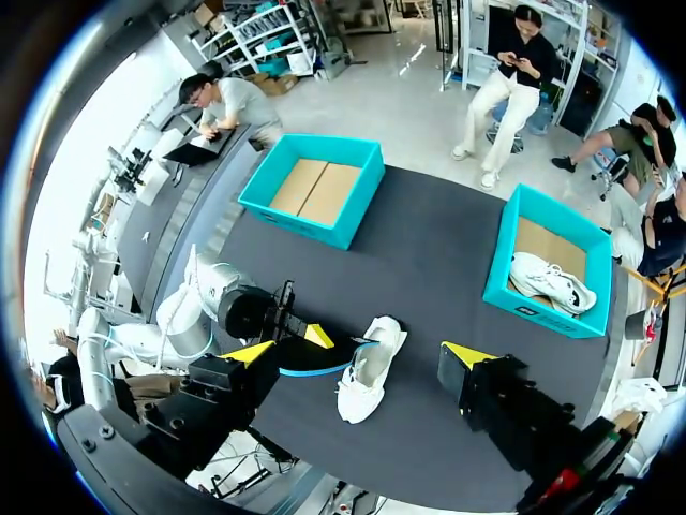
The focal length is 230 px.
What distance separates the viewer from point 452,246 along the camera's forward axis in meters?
0.582

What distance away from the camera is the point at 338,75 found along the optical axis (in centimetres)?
235.5

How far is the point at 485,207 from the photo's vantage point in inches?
23.27

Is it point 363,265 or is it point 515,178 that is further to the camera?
point 515,178

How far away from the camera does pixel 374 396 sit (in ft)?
1.486

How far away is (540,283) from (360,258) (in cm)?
49.8

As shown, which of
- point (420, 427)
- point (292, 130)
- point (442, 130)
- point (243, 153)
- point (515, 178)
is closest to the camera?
point (420, 427)

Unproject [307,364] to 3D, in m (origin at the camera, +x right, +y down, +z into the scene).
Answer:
(-0.052, 0.098, 0.201)

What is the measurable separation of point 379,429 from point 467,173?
1.725 metres

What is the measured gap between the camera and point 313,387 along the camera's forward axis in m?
0.546

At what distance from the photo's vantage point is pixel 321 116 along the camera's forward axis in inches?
81.06

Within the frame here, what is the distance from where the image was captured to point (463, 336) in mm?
509

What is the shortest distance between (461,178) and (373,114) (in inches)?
44.84

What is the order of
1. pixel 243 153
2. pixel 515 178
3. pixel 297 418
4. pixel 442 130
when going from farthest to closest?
pixel 442 130 → pixel 515 178 → pixel 243 153 → pixel 297 418

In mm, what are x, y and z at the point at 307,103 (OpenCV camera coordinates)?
(-656, -1992, 2225)

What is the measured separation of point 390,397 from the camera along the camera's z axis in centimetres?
50.1

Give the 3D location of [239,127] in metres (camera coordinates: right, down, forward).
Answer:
(-0.754, -0.858, 1.072)

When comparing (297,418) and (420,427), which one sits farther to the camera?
(297,418)

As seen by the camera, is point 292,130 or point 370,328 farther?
point 292,130

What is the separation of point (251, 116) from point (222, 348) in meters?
1.406

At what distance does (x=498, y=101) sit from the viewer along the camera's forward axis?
1.011 meters

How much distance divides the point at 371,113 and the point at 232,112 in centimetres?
141.3

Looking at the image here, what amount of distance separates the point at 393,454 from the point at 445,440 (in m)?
0.143
